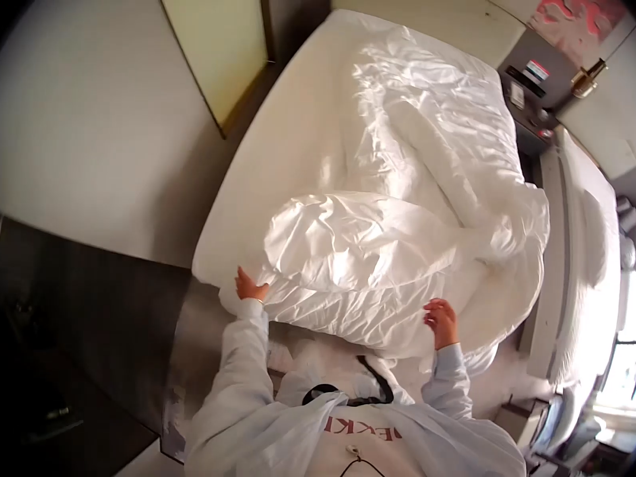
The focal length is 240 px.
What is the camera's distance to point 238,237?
0.778 metres

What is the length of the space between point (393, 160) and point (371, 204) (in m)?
0.192

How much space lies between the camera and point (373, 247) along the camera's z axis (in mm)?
716

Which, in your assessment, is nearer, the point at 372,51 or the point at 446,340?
the point at 446,340

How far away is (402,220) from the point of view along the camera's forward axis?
2.477 ft

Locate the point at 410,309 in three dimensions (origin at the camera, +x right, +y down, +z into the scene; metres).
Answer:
(0.301, 0.235, 0.735)

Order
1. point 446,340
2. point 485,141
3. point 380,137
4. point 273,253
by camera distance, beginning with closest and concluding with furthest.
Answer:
1. point 446,340
2. point 273,253
3. point 380,137
4. point 485,141

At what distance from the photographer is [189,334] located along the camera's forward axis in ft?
3.991

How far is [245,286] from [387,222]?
0.458m

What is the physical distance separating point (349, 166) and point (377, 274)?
0.367 meters

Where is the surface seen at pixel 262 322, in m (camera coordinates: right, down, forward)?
(-0.131, 0.196, 0.540)

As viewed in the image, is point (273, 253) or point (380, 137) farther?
point (380, 137)

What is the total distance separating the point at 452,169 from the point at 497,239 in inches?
12.94

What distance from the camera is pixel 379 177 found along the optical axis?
0.738 m

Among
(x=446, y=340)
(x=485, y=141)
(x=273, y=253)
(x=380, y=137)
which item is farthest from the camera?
(x=485, y=141)

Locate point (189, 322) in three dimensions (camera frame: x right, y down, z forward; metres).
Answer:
(-0.749, 0.487, 1.219)

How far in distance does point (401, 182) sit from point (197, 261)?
0.776 m

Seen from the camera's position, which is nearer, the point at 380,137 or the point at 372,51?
the point at 380,137

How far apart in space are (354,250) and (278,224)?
23.2 centimetres

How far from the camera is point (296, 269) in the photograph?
670 mm

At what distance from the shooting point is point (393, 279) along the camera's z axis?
0.712 m

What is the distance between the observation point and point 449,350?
40.1 cm

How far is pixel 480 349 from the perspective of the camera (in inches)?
24.99
